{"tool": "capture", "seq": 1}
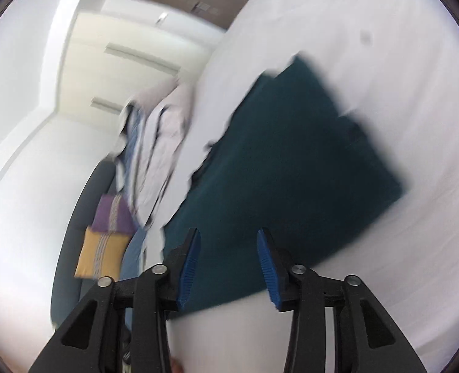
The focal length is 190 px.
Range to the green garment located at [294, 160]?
14.7 centimetres

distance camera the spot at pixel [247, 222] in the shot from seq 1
18.1 centimetres

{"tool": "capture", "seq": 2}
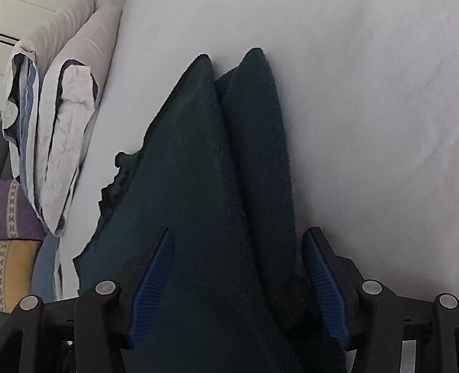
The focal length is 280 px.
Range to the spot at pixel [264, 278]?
12.5 centimetres

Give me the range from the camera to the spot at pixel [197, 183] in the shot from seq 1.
35.6 centimetres

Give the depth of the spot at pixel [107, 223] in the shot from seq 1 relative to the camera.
125.5 centimetres

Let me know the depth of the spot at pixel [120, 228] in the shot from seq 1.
126.8 centimetres

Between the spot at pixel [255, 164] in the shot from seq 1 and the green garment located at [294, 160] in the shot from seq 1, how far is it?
5.5 centimetres

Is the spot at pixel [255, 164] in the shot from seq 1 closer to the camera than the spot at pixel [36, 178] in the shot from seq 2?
yes

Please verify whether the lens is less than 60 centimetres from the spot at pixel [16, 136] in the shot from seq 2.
no

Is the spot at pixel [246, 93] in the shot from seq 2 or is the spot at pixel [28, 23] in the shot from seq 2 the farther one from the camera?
the spot at pixel [28, 23] in the shot from seq 2

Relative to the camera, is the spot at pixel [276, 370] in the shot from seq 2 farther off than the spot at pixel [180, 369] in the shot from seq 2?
no

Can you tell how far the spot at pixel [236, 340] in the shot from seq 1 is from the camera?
13.3 centimetres

